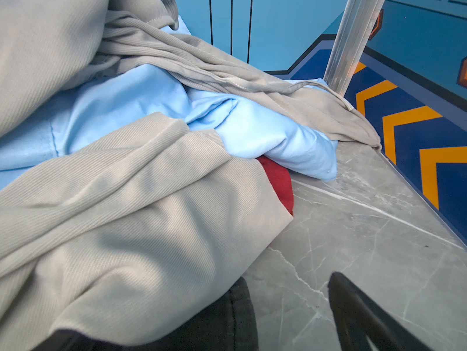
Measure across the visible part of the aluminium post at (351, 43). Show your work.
Physical size ~ 5.7 cm
Opposite edges: (336, 37), (364, 48)
Size in pixels = sqrt((364 - 336)**2 + (48 - 37)**2) = 30 px
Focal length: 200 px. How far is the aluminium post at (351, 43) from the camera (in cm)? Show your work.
Distance = focal length * physical size / size in pixels = 200 * 5.7 / 30 = 38.0 cm
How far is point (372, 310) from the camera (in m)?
0.068
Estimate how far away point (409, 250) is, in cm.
18.7
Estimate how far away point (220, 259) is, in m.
0.122
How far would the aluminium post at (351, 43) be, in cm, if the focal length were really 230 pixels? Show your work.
Distance = focal length * physical size / size in pixels = 230 * 5.7 / 30 = 43.7 cm
